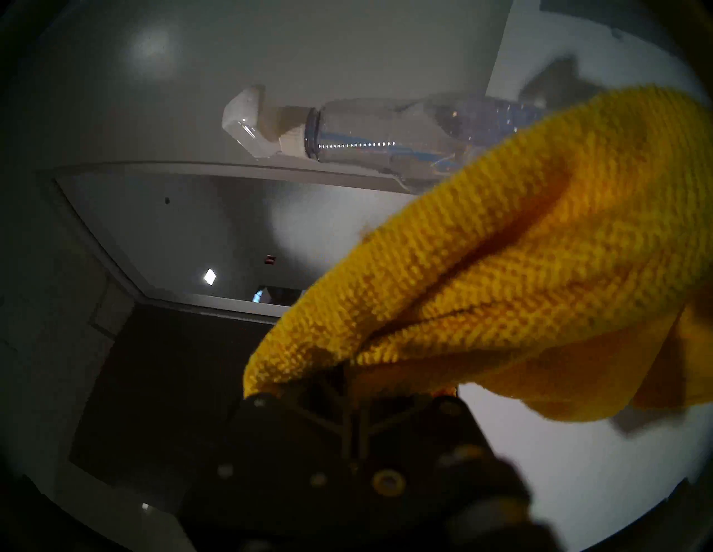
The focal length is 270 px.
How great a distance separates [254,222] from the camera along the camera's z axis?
9.955ft

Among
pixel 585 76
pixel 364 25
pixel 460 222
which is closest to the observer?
pixel 460 222

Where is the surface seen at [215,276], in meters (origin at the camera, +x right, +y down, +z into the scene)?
(-1.524, -0.003, 2.846)

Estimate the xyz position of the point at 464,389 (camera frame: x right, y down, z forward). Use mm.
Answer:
(157, 162, 377)

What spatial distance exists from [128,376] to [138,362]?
0.08 meters

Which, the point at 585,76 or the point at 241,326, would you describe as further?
the point at 241,326

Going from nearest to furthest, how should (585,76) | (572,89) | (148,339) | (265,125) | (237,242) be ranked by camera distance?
1. (265,125)
2. (585,76)
3. (572,89)
4. (148,339)
5. (237,242)

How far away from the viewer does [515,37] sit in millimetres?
299

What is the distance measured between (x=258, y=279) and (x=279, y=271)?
405mm

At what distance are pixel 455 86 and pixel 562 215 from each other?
20.90 inches

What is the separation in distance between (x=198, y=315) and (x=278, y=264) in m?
2.30

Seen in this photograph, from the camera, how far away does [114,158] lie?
0.63 m

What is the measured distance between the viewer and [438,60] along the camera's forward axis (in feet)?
1.38

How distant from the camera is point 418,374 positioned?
0.258ft

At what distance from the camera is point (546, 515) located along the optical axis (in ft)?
0.54

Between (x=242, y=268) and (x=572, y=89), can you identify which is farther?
(x=242, y=268)

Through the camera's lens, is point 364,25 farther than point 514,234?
Yes

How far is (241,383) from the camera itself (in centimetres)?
116.8

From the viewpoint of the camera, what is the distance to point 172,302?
140.5cm

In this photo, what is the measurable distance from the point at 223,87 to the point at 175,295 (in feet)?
4.28

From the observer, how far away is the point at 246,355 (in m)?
1.26

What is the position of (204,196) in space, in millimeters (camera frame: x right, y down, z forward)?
(-1429, -769, 2435)

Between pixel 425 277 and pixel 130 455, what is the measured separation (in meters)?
1.47
